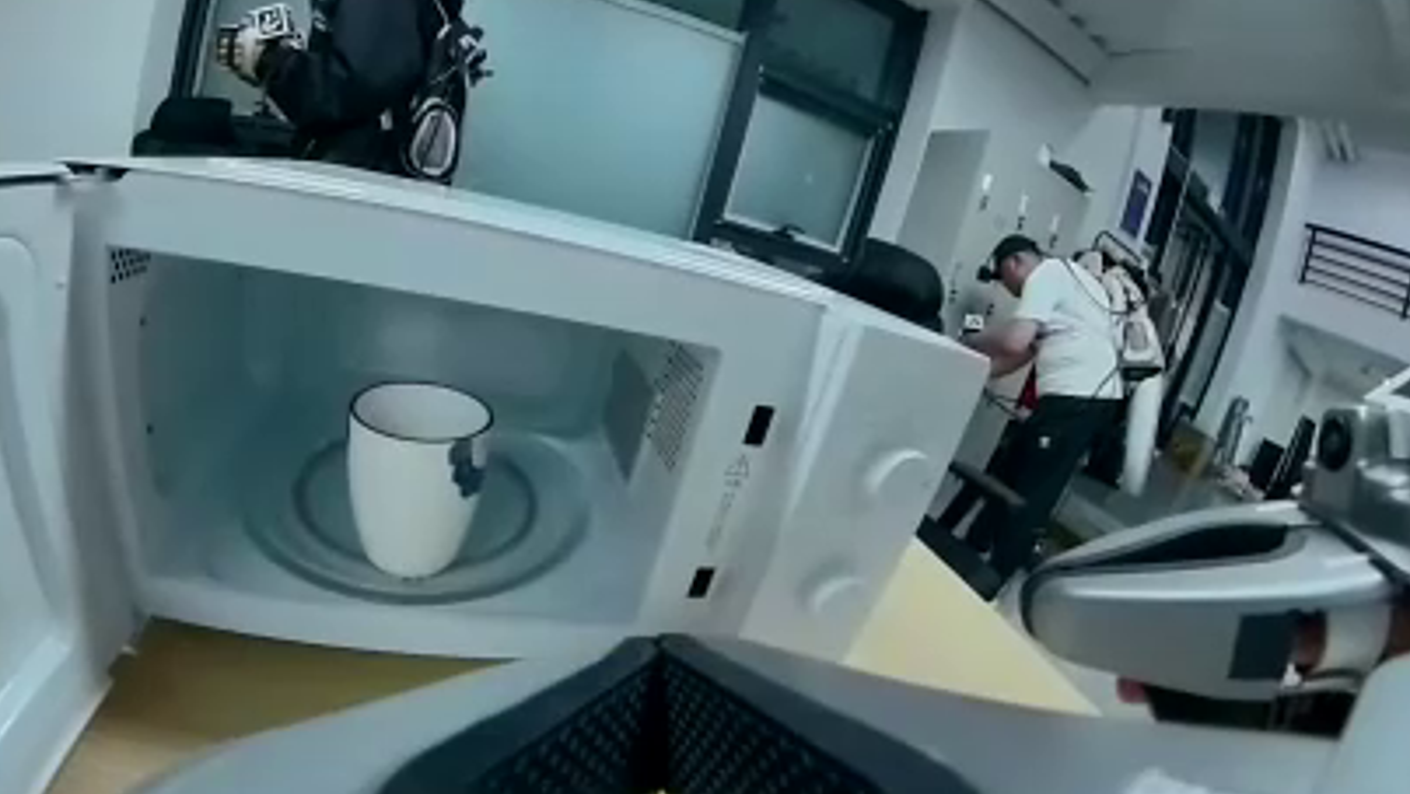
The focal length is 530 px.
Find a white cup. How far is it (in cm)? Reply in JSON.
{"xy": [421, 473], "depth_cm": 24.2}
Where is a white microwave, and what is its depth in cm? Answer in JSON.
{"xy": [855, 442], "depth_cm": 23.5}
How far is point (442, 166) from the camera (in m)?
1.021
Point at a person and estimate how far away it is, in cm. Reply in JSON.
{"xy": [369, 26], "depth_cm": 82.0}
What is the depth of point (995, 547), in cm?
173.5
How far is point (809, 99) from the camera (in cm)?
231.9
